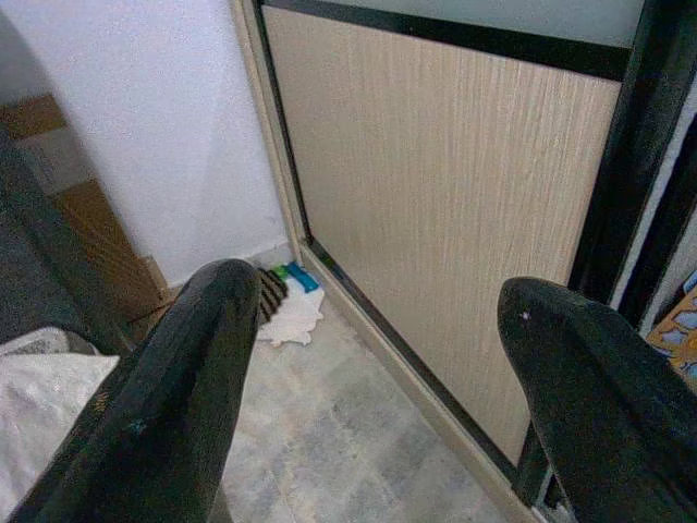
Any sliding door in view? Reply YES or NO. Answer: YES
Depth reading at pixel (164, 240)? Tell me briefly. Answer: It's about 39 inches away.
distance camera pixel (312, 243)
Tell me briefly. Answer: 42 inches.
